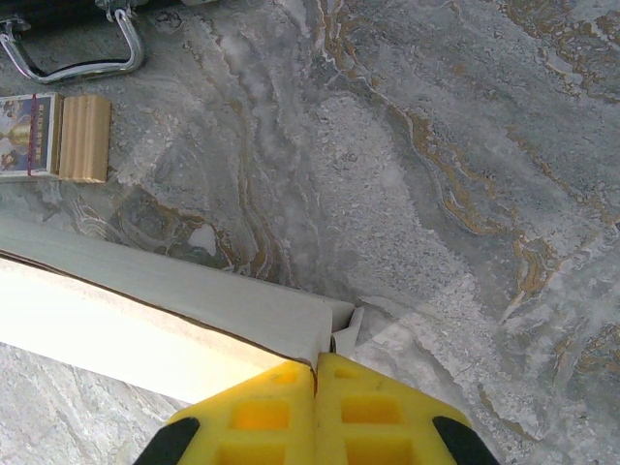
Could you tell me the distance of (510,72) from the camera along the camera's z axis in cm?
21.5

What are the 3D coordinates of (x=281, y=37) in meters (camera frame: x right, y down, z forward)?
(-0.020, -0.130, 0.249)

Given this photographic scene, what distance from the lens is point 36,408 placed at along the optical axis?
275 millimetres

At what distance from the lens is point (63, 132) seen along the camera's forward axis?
267 mm

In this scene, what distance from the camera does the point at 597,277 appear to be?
199 mm

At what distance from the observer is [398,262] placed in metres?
0.223

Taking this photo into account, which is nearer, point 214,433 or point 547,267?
point 214,433

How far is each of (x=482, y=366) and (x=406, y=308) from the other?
2.03 inches

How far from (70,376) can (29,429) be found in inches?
2.07

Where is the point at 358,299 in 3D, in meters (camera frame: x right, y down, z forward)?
(0.028, 0.040, 0.227)

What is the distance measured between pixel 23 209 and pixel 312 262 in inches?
9.12

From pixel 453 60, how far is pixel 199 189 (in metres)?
0.179

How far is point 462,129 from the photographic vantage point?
8.64 inches

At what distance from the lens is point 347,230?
0.758 feet

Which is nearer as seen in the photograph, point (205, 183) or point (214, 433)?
point (214, 433)

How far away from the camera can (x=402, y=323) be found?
220mm

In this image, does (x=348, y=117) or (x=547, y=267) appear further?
(x=348, y=117)
